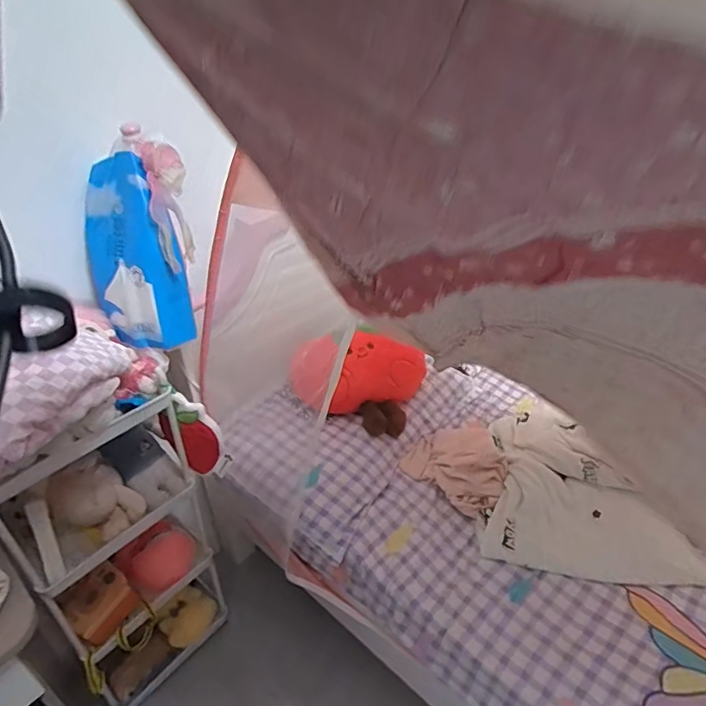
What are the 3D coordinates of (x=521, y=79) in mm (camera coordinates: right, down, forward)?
(109, -176, 333)

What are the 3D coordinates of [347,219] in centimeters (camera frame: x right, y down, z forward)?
(-0.6, -13.9, 53.5)

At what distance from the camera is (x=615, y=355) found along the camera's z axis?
874 millimetres

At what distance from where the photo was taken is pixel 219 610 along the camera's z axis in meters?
1.420

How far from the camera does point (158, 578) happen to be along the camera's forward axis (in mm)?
1183

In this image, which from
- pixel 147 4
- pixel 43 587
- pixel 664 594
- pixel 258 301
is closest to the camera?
pixel 147 4

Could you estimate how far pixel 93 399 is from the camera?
80.3 cm

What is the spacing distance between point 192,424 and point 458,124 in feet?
2.709

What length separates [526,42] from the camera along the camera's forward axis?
30.9 centimetres

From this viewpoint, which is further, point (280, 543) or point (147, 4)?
point (280, 543)

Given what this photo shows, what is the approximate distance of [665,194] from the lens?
438 mm

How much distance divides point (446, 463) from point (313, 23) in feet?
3.496

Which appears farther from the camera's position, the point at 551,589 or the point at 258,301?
the point at 258,301

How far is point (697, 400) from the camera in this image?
796mm

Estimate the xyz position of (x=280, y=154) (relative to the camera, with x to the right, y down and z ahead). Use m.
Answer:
(-0.067, -0.180, 0.466)

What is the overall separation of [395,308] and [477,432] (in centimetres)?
75.8

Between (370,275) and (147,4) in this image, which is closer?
(147,4)

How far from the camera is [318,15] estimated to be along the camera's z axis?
1.071 ft

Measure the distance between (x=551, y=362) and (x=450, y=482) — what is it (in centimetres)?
37.9

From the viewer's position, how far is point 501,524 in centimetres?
109.5

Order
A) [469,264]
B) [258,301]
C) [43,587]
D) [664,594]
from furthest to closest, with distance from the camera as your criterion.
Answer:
[258,301]
[664,594]
[43,587]
[469,264]

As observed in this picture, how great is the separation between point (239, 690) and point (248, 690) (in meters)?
0.025

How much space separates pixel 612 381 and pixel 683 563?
0.439m
